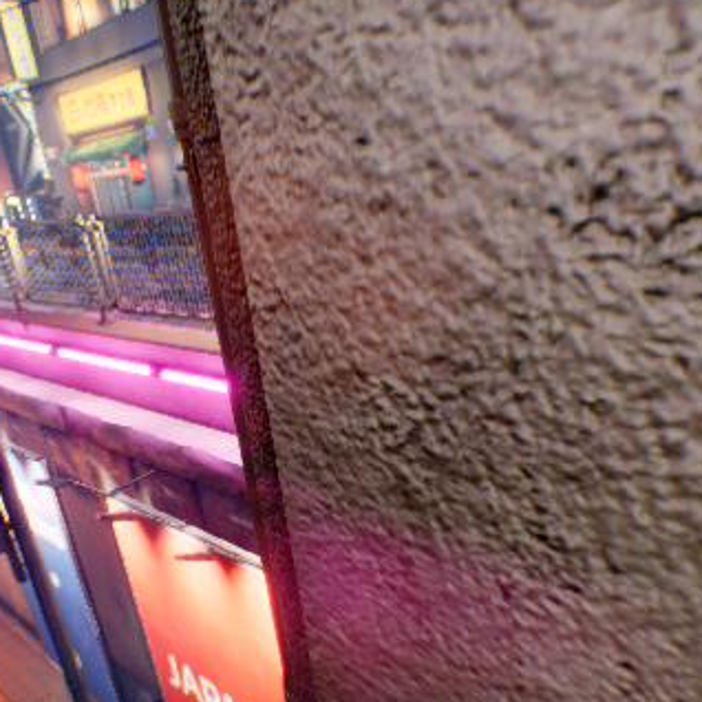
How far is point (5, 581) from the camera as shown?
1394 cm

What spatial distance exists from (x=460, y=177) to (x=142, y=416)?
7.07m

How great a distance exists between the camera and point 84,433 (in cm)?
810

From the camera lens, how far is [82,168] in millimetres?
27421

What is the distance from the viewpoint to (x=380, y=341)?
1.17 metres

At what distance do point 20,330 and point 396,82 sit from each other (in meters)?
9.89

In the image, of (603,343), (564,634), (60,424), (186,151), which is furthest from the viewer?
(60,424)

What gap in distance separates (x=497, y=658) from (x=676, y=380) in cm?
59

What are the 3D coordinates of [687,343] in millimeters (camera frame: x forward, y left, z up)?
(868, -372, -1)

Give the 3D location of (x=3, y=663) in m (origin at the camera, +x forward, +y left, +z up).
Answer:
(12.85, 7.11, -6.38)

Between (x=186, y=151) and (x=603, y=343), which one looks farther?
(x=186, y=151)

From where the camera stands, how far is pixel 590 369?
0.95 m

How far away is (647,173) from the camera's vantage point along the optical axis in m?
0.85

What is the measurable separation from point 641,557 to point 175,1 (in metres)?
1.67

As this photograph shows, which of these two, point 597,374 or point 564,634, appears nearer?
point 597,374

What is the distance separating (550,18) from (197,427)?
6.53 metres

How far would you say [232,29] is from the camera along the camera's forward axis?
3.88 ft

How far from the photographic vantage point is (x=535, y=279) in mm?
967

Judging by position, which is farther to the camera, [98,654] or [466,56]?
[98,654]

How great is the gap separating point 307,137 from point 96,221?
7921 mm

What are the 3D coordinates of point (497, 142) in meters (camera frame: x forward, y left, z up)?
(0.95, -0.17, 0.24)

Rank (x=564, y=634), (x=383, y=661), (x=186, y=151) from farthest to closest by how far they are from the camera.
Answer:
(x=186, y=151) > (x=383, y=661) > (x=564, y=634)

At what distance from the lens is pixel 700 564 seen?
0.92 meters
